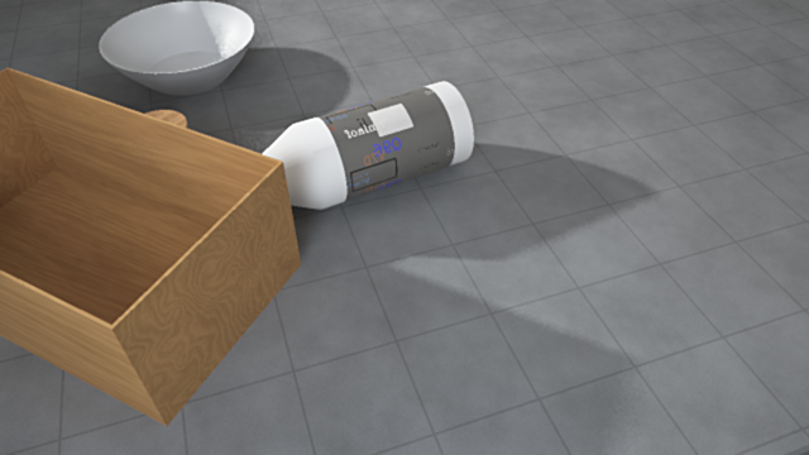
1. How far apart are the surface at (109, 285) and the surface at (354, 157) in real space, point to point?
About 165 mm.
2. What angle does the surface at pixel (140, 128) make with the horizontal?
About 90°.
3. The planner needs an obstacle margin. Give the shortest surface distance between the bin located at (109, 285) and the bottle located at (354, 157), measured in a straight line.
About 4 mm.
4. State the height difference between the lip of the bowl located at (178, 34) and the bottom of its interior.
About 35 mm.
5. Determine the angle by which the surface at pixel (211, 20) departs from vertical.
About 36°.
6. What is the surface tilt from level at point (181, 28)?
About 51°.
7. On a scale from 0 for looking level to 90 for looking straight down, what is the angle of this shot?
About 45°.
